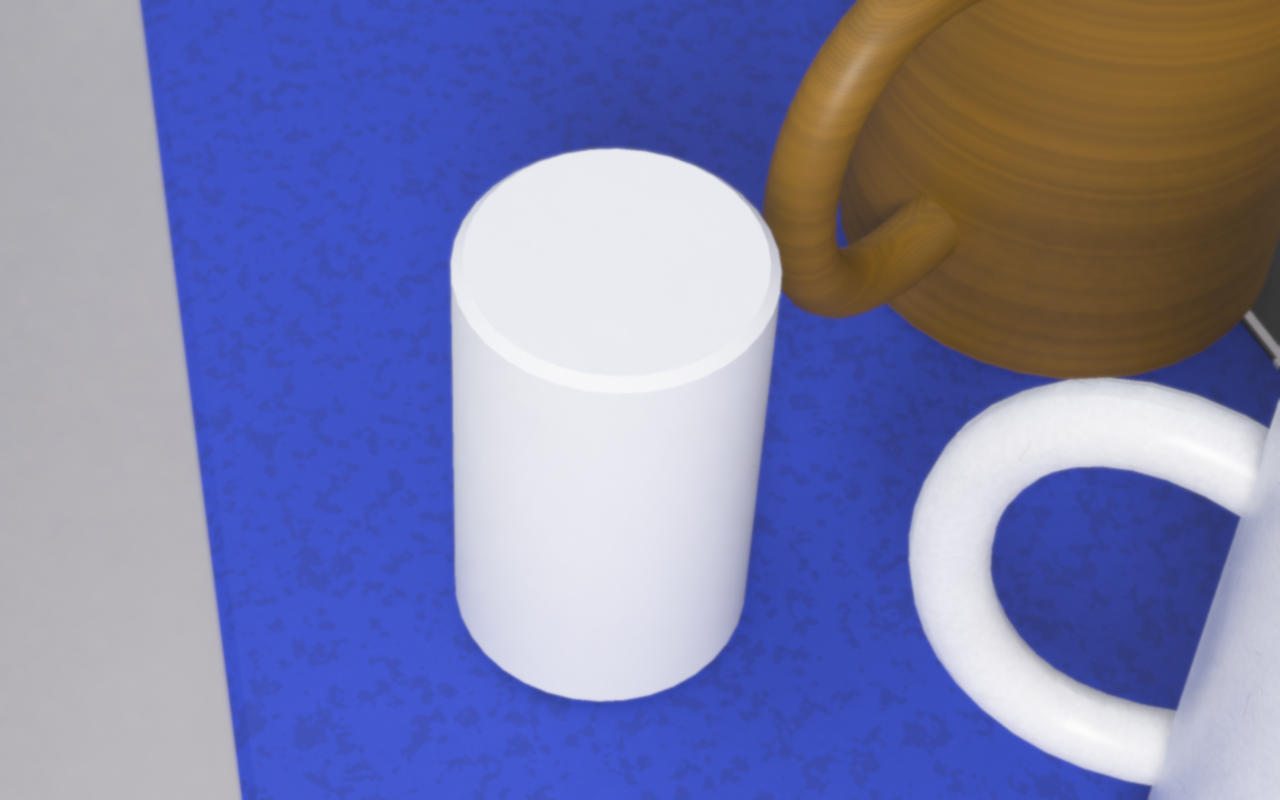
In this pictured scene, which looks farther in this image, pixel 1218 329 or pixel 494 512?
pixel 1218 329

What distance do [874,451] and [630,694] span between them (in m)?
0.058

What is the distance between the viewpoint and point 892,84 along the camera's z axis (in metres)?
0.413

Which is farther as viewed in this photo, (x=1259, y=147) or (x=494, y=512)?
(x=1259, y=147)

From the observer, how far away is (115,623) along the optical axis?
1188 millimetres

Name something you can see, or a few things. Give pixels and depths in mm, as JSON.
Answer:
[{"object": "cylinder", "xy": [608, 418], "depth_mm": 345}]

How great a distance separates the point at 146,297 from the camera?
1.303m

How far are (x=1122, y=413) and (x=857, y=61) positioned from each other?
7.2cm

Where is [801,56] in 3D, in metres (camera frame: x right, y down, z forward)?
(0.027, -0.057, 0.476)

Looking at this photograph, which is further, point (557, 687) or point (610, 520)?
point (557, 687)

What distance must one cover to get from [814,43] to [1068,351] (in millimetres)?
81

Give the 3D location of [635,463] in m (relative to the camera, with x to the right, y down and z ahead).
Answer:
(-0.001, 0.008, 0.352)

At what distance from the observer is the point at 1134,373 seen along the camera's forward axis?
1.421 ft

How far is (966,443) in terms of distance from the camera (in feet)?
1.084

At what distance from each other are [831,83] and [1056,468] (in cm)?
6.9

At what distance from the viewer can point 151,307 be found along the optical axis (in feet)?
4.262

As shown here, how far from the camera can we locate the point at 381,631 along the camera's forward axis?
1.308 feet

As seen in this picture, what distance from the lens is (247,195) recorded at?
451 millimetres
